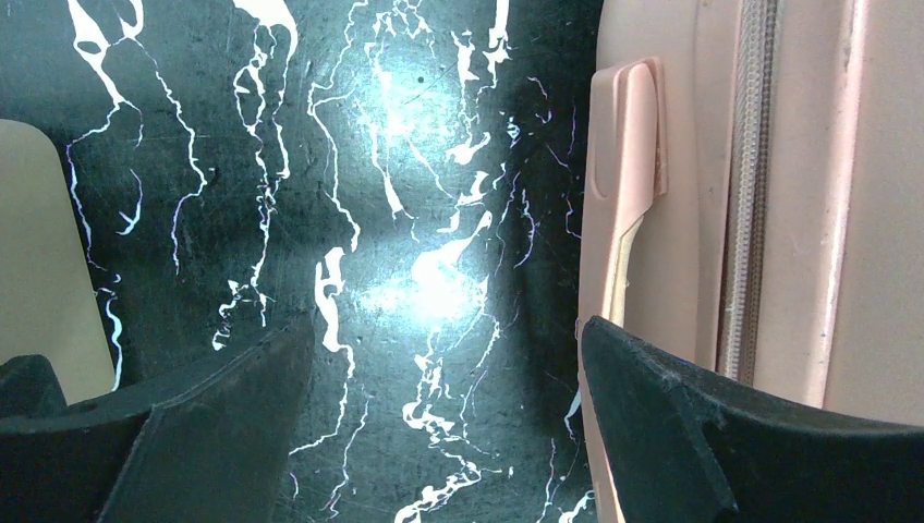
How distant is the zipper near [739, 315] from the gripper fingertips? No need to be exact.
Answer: Approx. 0.08 m.
